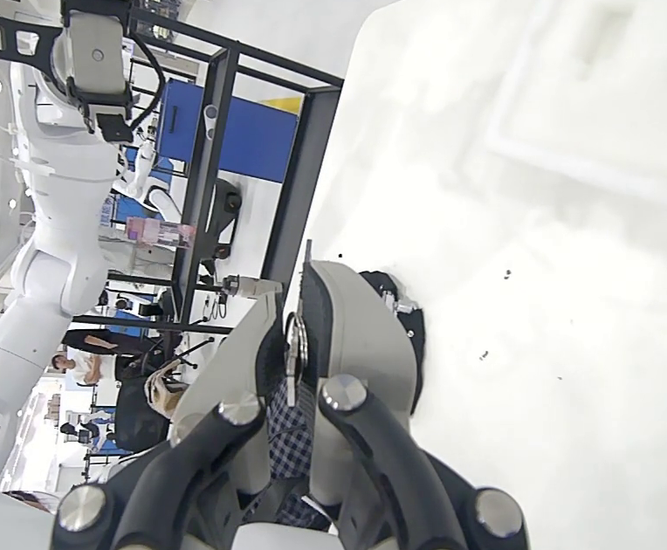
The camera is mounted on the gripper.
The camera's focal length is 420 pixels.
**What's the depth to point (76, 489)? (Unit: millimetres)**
67 millimetres

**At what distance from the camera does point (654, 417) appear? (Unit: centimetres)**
28.7 centimetres

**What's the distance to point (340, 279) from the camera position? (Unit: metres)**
0.112 metres

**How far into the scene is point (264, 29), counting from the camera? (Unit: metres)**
3.178 metres

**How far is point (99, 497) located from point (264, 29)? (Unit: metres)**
3.688 metres

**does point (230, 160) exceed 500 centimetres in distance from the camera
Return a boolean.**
false

